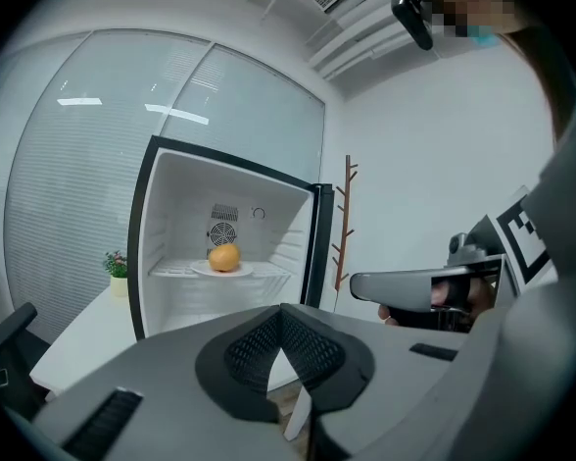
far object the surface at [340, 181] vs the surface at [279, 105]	The surface at [340, 181]
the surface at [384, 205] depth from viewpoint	918 millimeters
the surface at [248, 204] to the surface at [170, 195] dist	248 millimeters
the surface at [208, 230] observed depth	434 millimeters
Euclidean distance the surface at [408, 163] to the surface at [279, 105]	979 millimeters
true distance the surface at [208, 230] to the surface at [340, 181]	1121 millimeters
